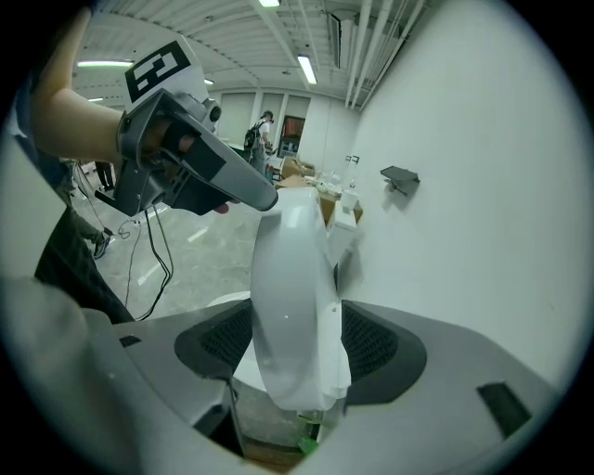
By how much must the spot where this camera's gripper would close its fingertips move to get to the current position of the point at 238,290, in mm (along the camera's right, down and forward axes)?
(-435, 379, 875)

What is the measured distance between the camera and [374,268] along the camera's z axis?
0.682 m

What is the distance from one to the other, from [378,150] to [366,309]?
5.164 ft

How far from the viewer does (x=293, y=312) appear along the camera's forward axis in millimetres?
88

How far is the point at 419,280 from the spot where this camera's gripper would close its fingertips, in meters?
0.493

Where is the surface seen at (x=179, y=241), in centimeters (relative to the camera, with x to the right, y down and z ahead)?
(-118.7, 7.6, 117.3)

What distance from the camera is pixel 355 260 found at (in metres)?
0.988

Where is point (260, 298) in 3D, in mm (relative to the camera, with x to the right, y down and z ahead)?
(-26, 45, 92)

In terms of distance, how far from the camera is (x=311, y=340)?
8.5 cm

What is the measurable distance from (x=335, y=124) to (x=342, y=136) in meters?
0.407

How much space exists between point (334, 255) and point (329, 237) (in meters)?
0.128

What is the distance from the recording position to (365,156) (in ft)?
5.323

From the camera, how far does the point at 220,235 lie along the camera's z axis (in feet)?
4.705

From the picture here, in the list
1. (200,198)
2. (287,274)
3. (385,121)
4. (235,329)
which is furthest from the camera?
(385,121)

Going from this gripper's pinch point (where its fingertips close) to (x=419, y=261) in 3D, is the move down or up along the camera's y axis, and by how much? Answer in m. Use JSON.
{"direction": "down", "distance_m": 0.041}

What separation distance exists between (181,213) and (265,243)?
6.878ft

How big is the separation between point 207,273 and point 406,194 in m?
1.426

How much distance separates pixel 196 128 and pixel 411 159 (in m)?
0.904

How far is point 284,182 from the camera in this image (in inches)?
51.73

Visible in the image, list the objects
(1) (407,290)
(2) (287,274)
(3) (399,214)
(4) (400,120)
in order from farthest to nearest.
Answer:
(4) (400,120)
(3) (399,214)
(1) (407,290)
(2) (287,274)

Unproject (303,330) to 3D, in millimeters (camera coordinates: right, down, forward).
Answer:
(5, 67, 86)

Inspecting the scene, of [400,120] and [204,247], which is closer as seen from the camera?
[400,120]

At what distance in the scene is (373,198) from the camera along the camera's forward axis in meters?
0.995

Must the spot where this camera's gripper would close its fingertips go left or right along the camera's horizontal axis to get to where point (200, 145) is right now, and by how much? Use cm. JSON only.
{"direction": "left", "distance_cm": 5.8}

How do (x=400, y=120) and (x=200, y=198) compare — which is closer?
(x=200, y=198)

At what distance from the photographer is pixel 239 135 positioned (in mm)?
3903

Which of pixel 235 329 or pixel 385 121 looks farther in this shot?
pixel 385 121
